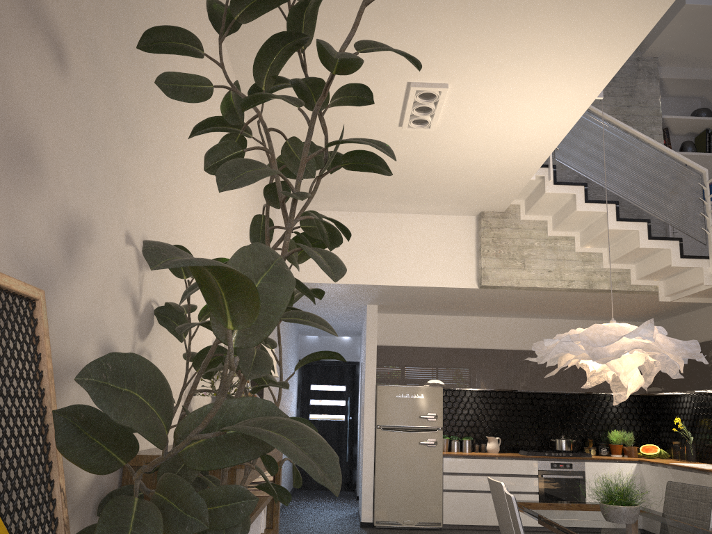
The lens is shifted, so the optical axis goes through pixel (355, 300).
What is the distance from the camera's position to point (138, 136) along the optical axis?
7.50ft

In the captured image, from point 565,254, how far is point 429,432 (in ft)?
8.79

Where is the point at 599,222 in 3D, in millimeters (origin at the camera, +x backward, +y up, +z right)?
(-6141, 778, 2424)

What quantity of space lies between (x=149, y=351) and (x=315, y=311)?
6.03 metres

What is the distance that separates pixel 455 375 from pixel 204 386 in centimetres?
506

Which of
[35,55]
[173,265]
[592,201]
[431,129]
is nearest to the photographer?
[173,265]

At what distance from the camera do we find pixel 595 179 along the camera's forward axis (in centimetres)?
583

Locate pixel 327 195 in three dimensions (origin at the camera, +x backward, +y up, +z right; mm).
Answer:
(-6358, 1086, -298)

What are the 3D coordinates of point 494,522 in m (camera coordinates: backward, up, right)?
(-7.50, -2.70, 1.68)

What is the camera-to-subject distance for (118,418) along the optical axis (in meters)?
0.86

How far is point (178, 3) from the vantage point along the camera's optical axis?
275cm

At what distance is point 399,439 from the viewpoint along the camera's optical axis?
754 cm

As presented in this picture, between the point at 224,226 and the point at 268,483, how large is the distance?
267 centimetres

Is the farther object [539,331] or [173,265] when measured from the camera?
[539,331]

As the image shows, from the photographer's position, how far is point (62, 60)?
1667 millimetres

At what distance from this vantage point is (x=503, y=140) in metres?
4.98

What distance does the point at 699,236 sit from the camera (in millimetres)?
5757

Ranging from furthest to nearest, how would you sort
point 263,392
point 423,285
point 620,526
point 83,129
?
point 423,285 → point 263,392 → point 620,526 → point 83,129

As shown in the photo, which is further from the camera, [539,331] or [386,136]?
[539,331]

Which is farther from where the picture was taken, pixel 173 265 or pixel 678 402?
pixel 678 402

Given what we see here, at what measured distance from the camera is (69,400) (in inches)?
70.3

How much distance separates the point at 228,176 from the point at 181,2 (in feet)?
6.54

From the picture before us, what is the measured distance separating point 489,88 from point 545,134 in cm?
89
